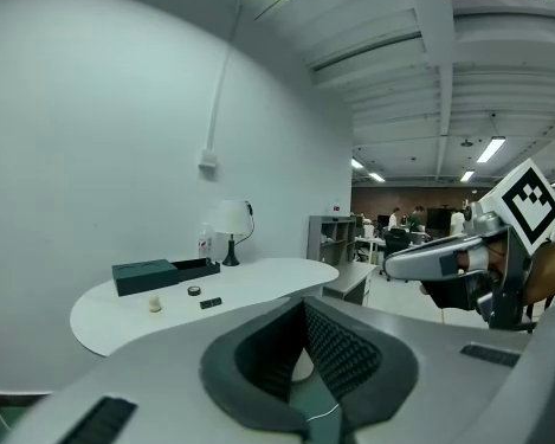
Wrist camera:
which of pixel (260, 285) and pixel (369, 124) does the camera see from farther away pixel (369, 124)
How much more distant than pixel (167, 83) is pixel (342, 195), in meters? 1.356 metres
Which sits closer to the camera, pixel (424, 162) or pixel (232, 207), in this frame? pixel (232, 207)
Using depth, how far is pixel (428, 74) from pixel (232, 207), in meters? 2.198 metres
